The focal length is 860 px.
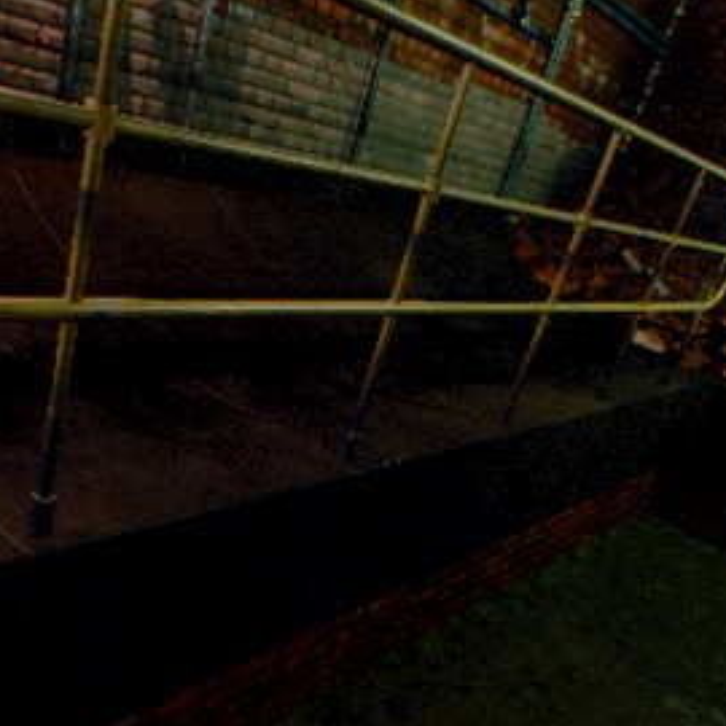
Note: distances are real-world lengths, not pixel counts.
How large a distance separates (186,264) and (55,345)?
1.38 m

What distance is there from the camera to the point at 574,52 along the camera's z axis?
7976 mm

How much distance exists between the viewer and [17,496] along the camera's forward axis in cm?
213

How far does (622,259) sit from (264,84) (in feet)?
14.4

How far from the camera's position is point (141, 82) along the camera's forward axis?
457 centimetres

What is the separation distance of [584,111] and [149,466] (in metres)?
2.04

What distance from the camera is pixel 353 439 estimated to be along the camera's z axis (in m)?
2.98

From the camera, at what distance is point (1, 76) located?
3981mm

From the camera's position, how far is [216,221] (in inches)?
187

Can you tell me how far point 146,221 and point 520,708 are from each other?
5.20m

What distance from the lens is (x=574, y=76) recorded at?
815 cm

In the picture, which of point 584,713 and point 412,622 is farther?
point 584,713

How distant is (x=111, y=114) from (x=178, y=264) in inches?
97.1

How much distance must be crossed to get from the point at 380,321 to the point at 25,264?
191 centimetres

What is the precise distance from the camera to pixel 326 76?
222 inches

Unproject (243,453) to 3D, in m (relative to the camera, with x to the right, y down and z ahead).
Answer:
(-0.40, 0.31, 2.82)

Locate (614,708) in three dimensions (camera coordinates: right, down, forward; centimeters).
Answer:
(228, 313, 739)

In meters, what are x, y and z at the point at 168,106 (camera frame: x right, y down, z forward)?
(-1.01, -1.26, 4.75)

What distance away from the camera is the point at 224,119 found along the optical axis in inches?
200
